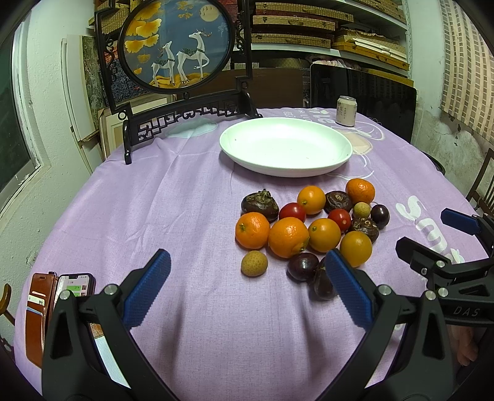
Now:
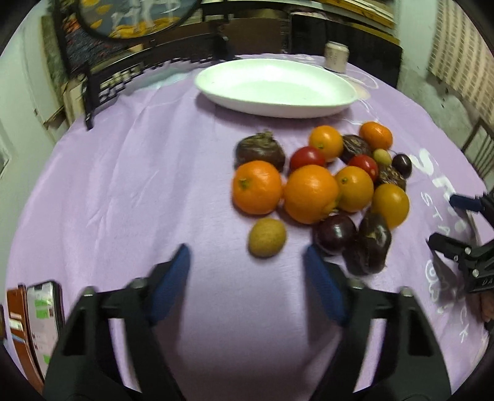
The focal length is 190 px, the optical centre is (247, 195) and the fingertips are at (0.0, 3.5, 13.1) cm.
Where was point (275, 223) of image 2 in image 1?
[259, 254]
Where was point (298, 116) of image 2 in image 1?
[296, 176]
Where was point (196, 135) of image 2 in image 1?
[217, 188]
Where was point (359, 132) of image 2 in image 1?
[345, 187]
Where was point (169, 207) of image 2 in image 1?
[191, 238]
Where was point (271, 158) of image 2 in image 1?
[265, 210]
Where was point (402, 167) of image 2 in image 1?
[377, 217]
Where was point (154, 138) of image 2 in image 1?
[184, 186]
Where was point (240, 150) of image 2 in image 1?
[245, 203]
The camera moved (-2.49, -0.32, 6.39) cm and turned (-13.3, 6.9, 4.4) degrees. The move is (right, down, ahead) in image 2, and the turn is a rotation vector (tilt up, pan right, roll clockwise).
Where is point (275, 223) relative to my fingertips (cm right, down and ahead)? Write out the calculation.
Match in image 1: (259, 254)
Lens distortion: small
Corrected for the turn = (259, 254) rotated by (13.3, -6.9, -4.4) degrees = (239, 208)
Parallax in x = 239 - 275 = -36 px
Pixels from centre = 239 - 247 = -8 px
Depth = (focal length * move right - pixels from centre * move ahead) / parallax = (190 * (-2.49) - (-8) * 6.39) / (-36) = (-473.1 - (-51.12)) / (-36) = -421.98 / (-36) = 11.7 cm
Right of the camera = (x - centre x) * depth / focal length = (275 - 247) * 11.7 / 190 = 1.7 cm
Down from the camera = (y - centre y) * depth / focal length = (223 - 195) * 11.7 / 190 = 1.7 cm
Offset = (right, down, depth) - fingertips = (1.7, 1.7, 11.7) - (0.0, 3.5, 13.1) = (1.7, -1.8, -1.4) cm
Would closing now pinch that exact spot? no
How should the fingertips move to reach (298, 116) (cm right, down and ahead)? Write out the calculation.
Match in image 1: (296, 176)
Lens distortion: too large to triangulate
Depth by eye ≈ 20.0 cm
Right of the camera ≈ 5.9 cm
Down from the camera ≈ -9.1 cm
Offset = (right, down, depth) - fingertips = (5.9, -9.1, 20.0) - (0.0, 3.5, 13.1) = (5.9, -12.6, 6.9) cm
Would closing now pinch that exact spot? no
